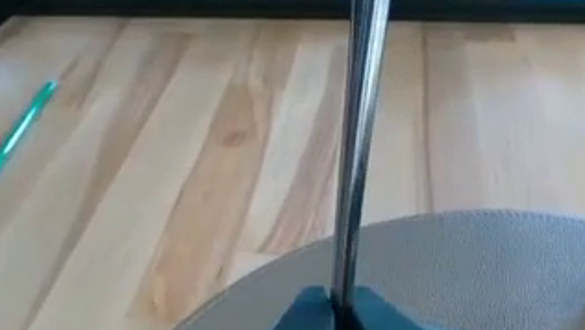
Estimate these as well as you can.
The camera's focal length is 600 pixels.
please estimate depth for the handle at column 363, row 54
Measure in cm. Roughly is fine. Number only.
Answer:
9
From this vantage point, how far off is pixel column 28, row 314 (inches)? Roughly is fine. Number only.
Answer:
11
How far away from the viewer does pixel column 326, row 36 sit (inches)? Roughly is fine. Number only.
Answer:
20
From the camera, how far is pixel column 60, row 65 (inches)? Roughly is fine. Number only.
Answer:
19
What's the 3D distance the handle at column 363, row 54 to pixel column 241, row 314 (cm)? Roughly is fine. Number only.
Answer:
21
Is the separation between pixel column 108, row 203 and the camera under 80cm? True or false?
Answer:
True.
